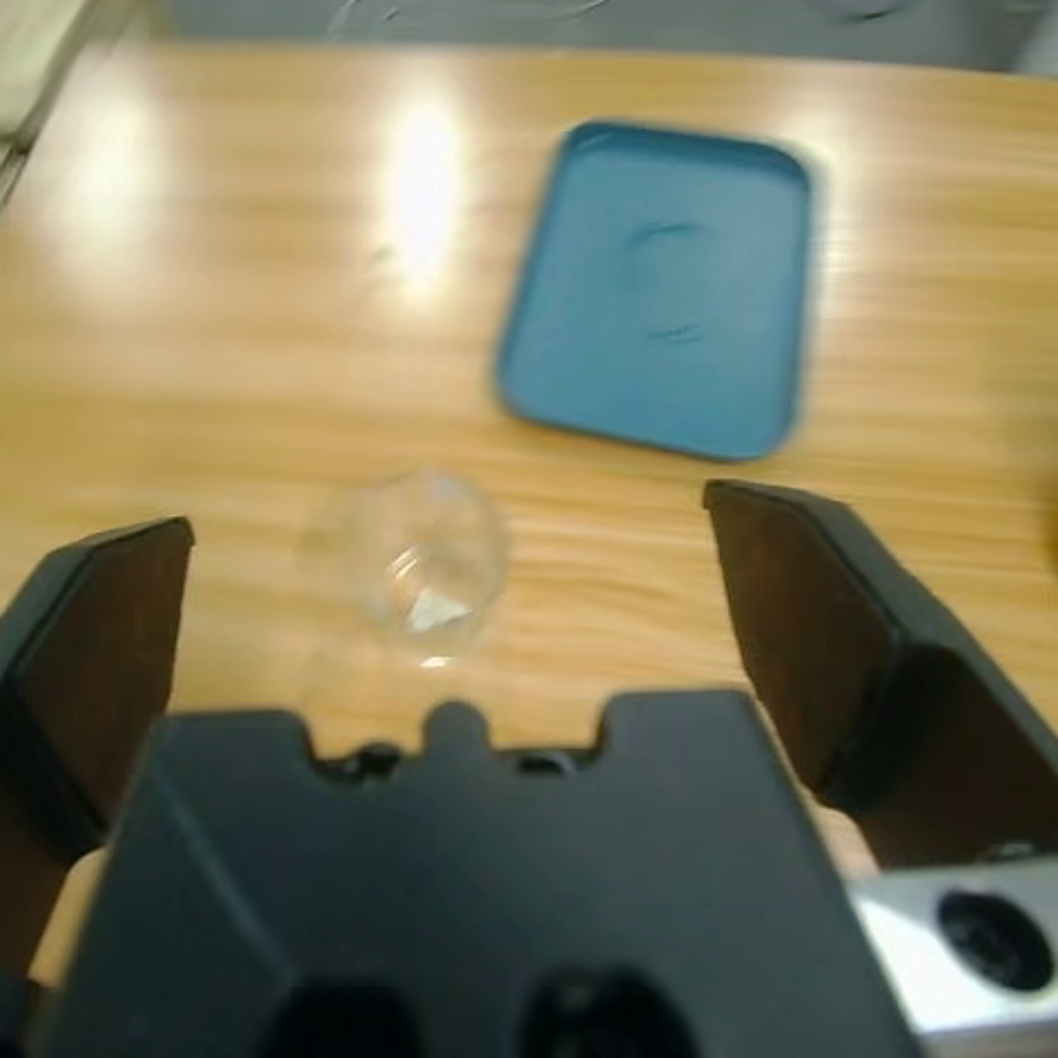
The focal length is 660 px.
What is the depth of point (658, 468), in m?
0.367
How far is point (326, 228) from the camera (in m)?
0.444
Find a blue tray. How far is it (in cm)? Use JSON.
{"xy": [653, 332], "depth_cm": 39.6}
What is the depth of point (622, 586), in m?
0.346
